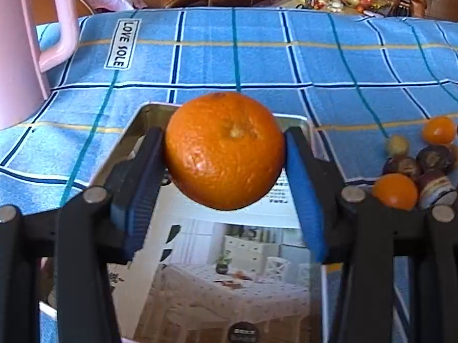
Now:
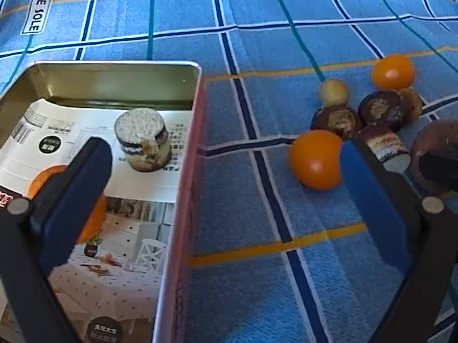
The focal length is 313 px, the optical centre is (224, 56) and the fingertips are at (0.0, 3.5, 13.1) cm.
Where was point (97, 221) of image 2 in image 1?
[223, 244]
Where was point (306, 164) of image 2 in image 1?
[387, 199]
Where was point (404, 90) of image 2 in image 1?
[449, 144]
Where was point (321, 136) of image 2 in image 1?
[397, 178]
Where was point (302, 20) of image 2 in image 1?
[364, 82]
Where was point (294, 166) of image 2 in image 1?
[378, 200]
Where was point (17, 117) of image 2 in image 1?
[129, 150]
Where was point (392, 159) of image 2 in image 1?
[446, 195]
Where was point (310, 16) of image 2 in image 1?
[370, 79]
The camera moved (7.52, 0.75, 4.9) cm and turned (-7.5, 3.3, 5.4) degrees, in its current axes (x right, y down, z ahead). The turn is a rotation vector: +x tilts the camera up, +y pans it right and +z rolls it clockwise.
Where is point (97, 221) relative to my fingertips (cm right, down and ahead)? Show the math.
In image 1: (223, 244)
Lens distortion: too large to triangulate
Estimated depth ≈ 15.0 cm
Right of the camera ≈ -7.2 cm
Down from the camera ≈ 9.4 cm
Offset = (right, down, depth) − fingertips = (-7.2, 9.4, 15.0) − (0.0, 3.5, 13.1) = (-7.2, 5.9, 1.9) cm
Would closing now pinch that exact spot? no
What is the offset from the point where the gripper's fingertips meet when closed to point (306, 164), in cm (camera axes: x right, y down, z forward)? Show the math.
In image 1: (387, 199)
Lens distortion: too large to triangulate
Estimated depth ≈ 16.8 cm
Right of the camera ≈ 4.7 cm
Down from the camera ≈ 6.2 cm
Offset = (right, down, depth) − fingertips = (4.7, 6.2, 16.8) − (0.0, 3.5, 13.1) = (4.7, 2.7, 3.7) cm
Would closing now pinch that exact spot? no
